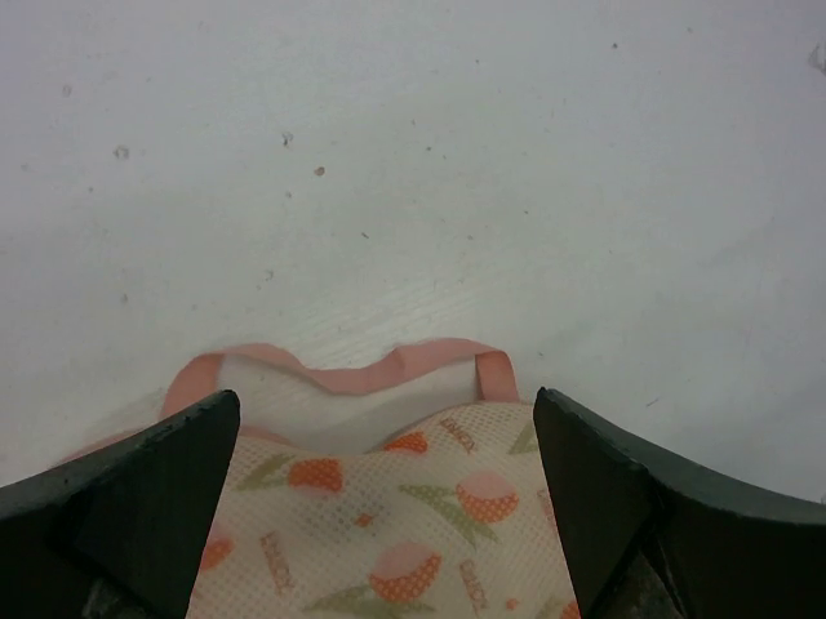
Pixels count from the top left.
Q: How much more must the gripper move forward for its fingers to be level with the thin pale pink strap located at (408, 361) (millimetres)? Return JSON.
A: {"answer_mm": 92}
